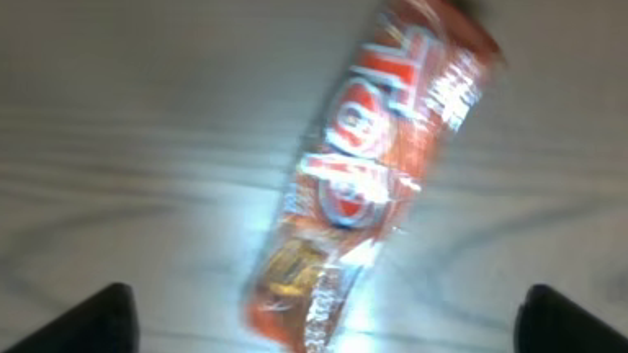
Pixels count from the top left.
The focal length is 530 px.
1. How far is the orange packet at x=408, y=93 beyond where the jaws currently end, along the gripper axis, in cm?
12.3
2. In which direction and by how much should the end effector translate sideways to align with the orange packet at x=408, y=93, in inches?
right: 1.3
